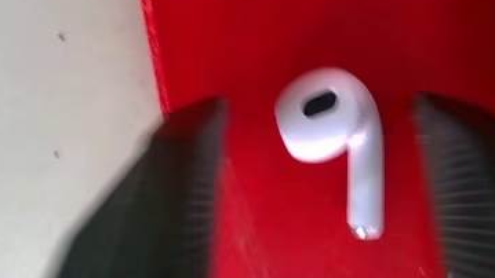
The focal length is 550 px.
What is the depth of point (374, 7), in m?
0.112
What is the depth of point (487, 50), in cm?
11.3
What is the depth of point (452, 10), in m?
0.112
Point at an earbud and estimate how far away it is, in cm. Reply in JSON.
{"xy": [327, 113], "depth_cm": 10.4}
